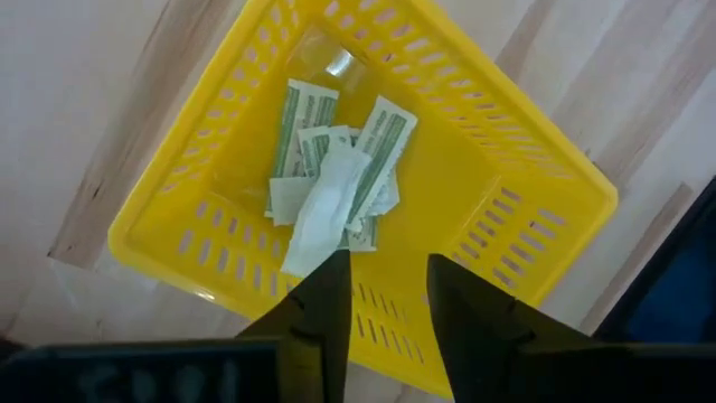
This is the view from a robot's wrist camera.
To line the gripper up with the yellow tray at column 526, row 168, it needs to move 0.07 meters to the right.
The white strip lies roughly 0.06 meters from the fingertips.
To be level with the yellow tray, the gripper must still advance 0.07 meters.
